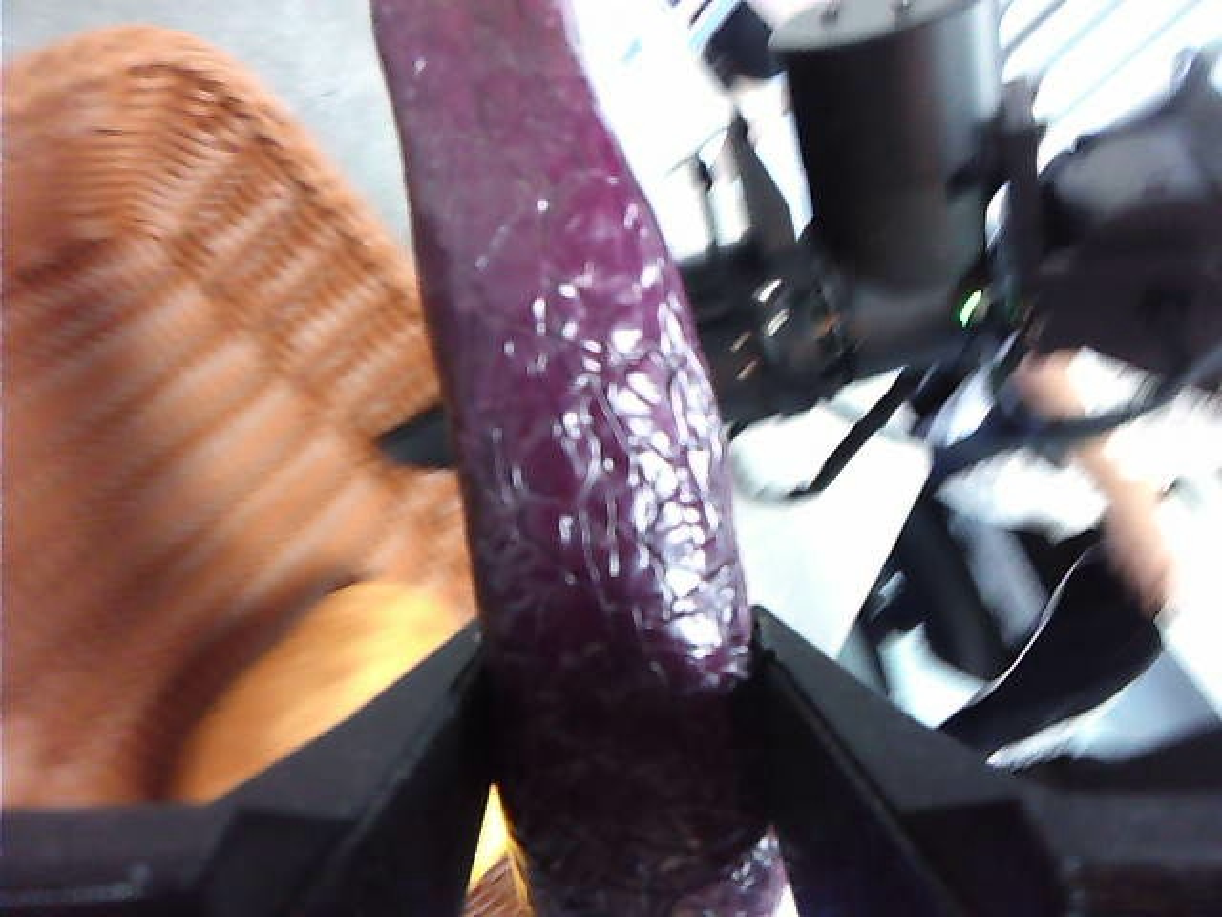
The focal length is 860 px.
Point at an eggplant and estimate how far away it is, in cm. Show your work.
Position in the image: (575, 373)
Edges: (461, 475), (721, 432)
Size in the image = √((721 − 461)² + (475 − 432)²) = 264 px
Actual size ≈ 3.2 cm
Depth = focal length × actual size / size in the image = 860 × 3.2 / 264 = 10.4 cm
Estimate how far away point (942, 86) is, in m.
0.220
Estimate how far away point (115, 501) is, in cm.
25.1
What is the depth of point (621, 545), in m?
0.101
